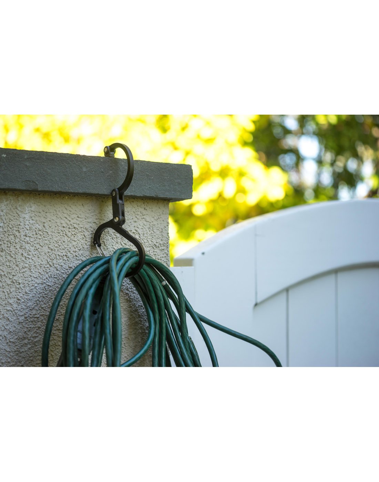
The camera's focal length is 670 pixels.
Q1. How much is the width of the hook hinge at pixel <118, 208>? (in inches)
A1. 0.6 inches

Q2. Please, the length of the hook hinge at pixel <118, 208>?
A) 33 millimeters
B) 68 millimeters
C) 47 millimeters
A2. C

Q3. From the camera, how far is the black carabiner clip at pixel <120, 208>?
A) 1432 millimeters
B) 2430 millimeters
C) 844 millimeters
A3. C

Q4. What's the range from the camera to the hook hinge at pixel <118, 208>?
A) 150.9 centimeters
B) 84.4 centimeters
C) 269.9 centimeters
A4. B

